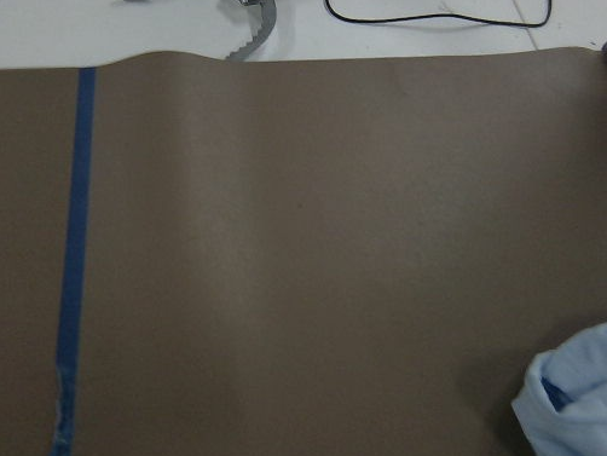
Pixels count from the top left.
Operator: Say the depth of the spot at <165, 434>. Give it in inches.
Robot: 10.1 inches
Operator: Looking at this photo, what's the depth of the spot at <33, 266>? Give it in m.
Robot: 0.289 meters
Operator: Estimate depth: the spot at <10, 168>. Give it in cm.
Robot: 31.5 centimeters
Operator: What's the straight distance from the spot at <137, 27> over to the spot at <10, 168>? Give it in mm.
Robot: 263 millimeters
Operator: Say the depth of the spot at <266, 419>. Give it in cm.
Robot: 26.4 centimeters
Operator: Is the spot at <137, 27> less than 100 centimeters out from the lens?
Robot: yes
